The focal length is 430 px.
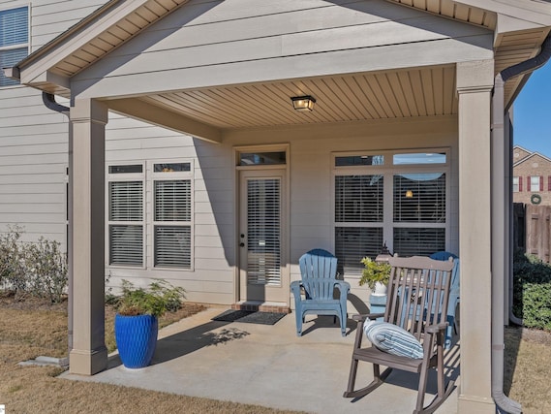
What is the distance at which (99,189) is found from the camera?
395 cm

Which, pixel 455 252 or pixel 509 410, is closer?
pixel 509 410

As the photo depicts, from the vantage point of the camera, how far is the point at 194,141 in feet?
21.2

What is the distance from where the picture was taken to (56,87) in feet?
13.0

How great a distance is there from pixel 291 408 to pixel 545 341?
10.1 feet

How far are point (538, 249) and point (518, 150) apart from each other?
1099 inches

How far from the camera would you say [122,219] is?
22.6ft

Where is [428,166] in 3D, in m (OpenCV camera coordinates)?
(1.95, -0.52, 5.44)

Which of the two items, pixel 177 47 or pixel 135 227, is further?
pixel 135 227

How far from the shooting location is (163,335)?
5.00 meters

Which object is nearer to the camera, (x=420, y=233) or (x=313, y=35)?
(x=313, y=35)

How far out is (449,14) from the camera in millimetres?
2840

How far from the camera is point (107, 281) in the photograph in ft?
22.5

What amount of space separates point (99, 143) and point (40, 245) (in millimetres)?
4036

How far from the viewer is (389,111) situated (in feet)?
16.8

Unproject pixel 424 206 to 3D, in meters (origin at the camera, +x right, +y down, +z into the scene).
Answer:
(1.91, -0.01, 5.48)

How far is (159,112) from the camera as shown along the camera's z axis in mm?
4927

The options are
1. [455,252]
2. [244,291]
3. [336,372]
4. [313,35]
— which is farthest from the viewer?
[244,291]

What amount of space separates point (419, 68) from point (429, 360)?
2.03 meters

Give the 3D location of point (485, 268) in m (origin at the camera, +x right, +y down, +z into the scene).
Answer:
(1.38, 0.40, 2.80)

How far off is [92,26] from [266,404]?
328 cm

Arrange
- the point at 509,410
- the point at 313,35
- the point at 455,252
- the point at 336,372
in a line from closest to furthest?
1. the point at 509,410
2. the point at 313,35
3. the point at 336,372
4. the point at 455,252

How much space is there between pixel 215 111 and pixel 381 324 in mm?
3232
